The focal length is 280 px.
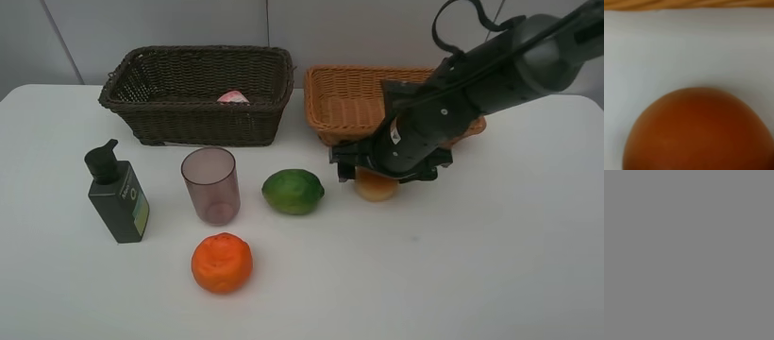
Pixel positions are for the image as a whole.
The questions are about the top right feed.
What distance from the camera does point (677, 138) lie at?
10.3cm

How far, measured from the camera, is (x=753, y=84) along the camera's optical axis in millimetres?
160

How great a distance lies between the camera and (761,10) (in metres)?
0.166

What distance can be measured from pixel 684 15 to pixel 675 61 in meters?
0.028

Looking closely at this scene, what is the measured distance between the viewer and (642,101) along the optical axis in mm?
160

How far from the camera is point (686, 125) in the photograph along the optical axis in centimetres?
10.5

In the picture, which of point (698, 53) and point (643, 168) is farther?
point (698, 53)

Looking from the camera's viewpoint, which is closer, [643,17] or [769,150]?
[769,150]

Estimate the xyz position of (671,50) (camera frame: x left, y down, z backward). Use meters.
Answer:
(0.010, -0.021, -0.164)

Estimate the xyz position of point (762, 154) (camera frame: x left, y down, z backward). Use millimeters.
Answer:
(-28, 26, -108)

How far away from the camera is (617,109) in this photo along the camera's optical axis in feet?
0.524

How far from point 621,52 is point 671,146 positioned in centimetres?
8.2

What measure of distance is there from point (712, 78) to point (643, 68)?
0.041 metres

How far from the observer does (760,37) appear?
16.4cm

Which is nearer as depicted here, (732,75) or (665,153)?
(665,153)

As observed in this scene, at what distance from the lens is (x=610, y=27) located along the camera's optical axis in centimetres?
16.7

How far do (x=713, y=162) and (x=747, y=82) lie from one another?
0.235ft

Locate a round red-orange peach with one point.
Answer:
[702, 145]
